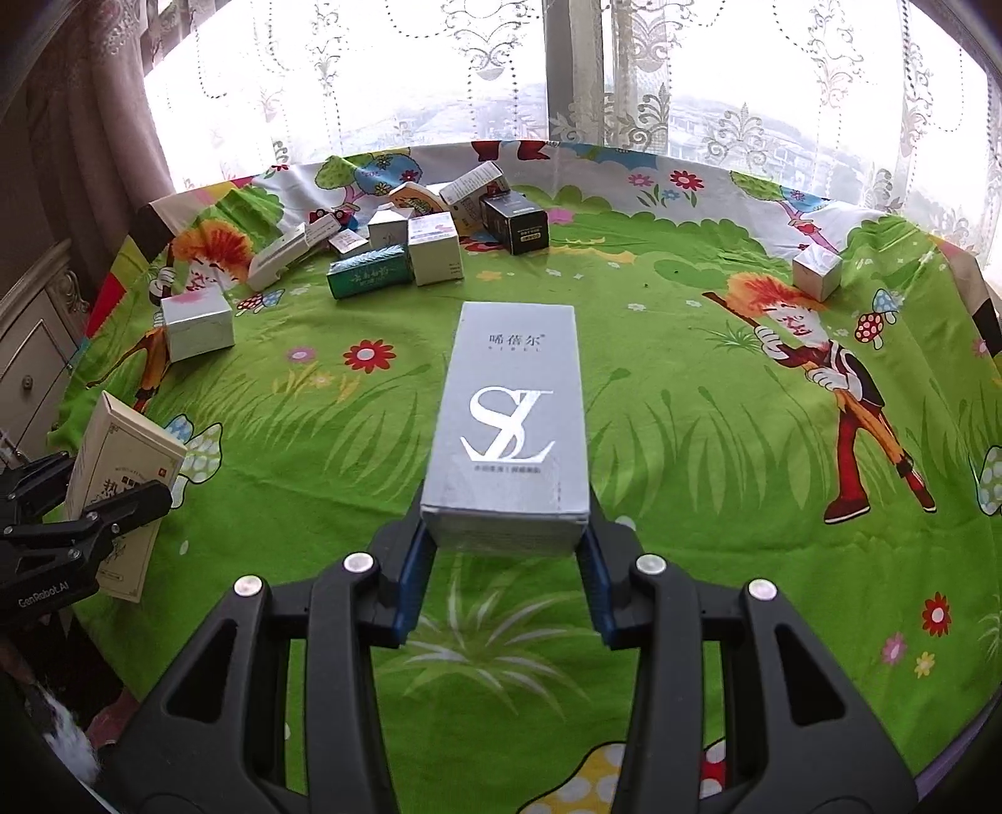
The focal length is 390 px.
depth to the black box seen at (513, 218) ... 31.6 centimeters
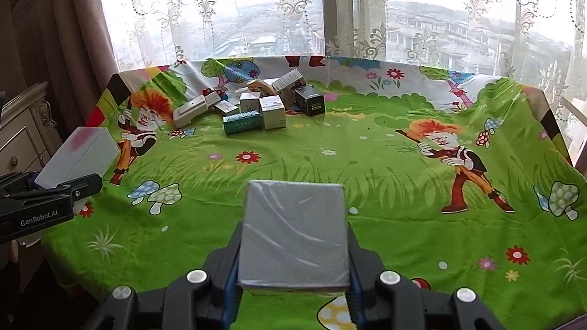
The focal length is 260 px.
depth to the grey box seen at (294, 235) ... 9.3 centimeters
